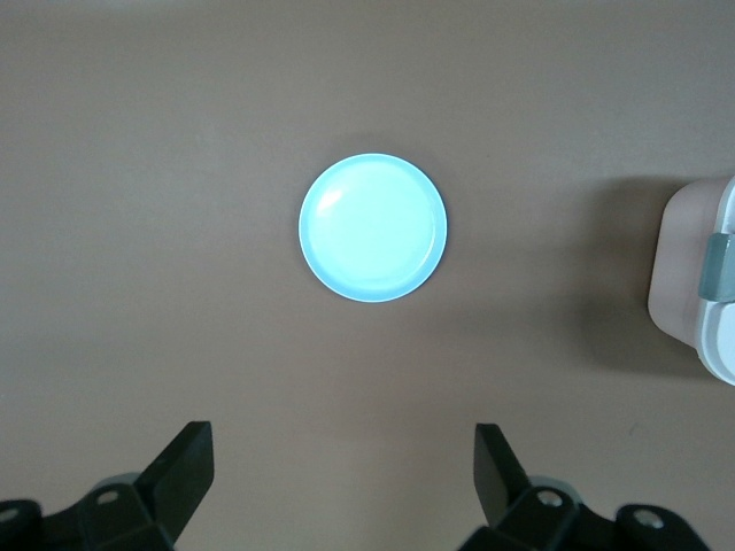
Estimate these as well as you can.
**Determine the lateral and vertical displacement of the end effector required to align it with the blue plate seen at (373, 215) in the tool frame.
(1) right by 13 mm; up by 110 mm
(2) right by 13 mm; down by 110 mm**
1

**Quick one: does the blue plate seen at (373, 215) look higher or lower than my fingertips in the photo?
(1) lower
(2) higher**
2

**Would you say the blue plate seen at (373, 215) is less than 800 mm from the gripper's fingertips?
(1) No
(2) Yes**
2

